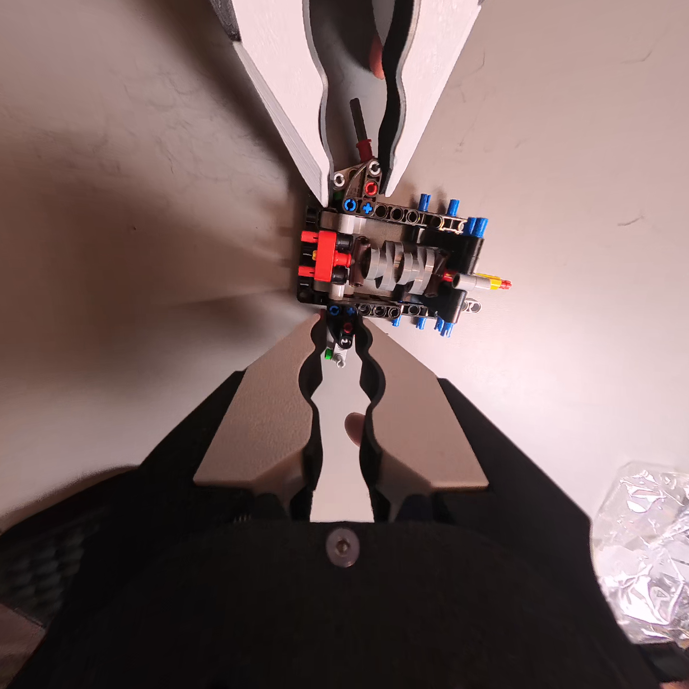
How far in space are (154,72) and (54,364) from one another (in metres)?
0.164

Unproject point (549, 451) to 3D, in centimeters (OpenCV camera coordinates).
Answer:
(16.6, 8.7, 23.5)

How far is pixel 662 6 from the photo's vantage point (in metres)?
0.134

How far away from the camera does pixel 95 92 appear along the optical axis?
12.7 cm

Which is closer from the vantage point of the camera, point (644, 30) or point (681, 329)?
point (644, 30)

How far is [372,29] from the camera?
0.421ft

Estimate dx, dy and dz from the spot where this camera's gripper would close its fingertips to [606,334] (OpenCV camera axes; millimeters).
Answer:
(180, 8, 46)

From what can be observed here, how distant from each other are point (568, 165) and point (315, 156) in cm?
14.2

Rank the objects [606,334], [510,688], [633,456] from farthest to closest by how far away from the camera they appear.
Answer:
[633,456] > [606,334] > [510,688]

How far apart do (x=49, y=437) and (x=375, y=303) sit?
225 mm

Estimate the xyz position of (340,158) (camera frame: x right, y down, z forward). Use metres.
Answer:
(-0.002, -0.093, 0.145)

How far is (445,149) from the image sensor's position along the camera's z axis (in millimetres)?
148

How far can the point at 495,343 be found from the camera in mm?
193

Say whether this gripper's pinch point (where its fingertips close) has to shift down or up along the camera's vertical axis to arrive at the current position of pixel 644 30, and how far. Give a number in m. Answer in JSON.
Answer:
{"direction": "up", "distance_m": 0.134}

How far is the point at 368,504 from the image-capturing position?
0.778 ft

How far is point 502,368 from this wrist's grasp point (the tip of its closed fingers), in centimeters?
12.4

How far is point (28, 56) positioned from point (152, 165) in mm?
56

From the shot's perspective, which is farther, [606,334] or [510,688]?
[606,334]

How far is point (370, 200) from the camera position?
13.0 cm

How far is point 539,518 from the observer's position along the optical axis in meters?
0.057

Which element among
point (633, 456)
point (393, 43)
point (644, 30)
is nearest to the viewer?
point (393, 43)

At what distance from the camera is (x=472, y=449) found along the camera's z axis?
71 millimetres

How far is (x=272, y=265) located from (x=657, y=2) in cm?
21.9

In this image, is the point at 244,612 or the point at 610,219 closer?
the point at 244,612

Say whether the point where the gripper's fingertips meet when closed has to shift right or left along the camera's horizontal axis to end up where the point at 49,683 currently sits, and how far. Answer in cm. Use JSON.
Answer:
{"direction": "left", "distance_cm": 4.0}

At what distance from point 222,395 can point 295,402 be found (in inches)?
0.88

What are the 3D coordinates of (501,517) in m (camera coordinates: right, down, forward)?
(0.031, 0.034, 0.058)
